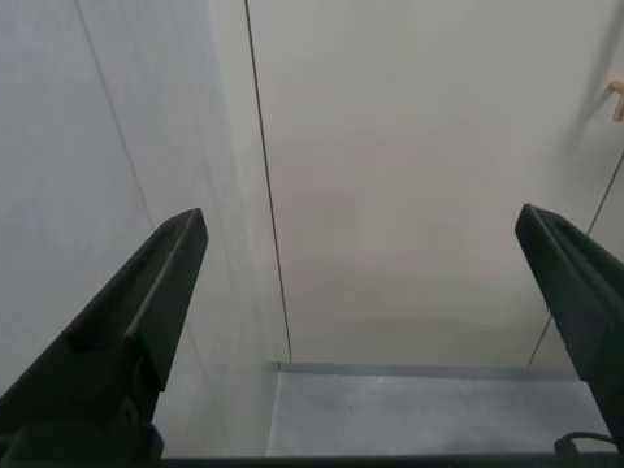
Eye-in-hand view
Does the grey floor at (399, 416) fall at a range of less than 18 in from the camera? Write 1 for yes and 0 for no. 0
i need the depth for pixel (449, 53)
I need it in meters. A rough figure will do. 0.39 m
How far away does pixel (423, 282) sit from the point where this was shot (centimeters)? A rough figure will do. 57 cm
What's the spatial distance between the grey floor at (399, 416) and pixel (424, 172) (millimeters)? 473 mm
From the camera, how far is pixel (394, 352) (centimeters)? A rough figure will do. 67 cm
